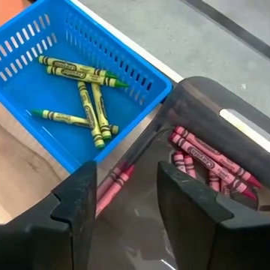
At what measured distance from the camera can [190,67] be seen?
1296 millimetres

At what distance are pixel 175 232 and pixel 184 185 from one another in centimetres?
1.8

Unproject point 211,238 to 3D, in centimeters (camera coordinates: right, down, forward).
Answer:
(2.0, 2.7, 6.6)

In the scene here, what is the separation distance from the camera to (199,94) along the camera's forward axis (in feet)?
0.646

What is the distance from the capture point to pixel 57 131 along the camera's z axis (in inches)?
9.41

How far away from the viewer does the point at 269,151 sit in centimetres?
20.7

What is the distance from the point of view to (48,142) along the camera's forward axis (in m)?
0.180

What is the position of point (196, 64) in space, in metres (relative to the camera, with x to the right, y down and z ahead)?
(0.313, -0.365, 1.307)

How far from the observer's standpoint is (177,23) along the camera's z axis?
1388mm

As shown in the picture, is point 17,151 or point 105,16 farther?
point 105,16

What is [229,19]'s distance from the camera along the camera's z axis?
144.7 cm

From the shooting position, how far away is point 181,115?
0.766 feet

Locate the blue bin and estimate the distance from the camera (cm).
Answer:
(58, 82), 25.5 cm

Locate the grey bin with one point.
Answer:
(230, 165)

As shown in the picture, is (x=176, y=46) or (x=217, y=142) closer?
(x=217, y=142)

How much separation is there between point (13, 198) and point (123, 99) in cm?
14.4

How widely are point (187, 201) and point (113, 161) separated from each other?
0.166 meters
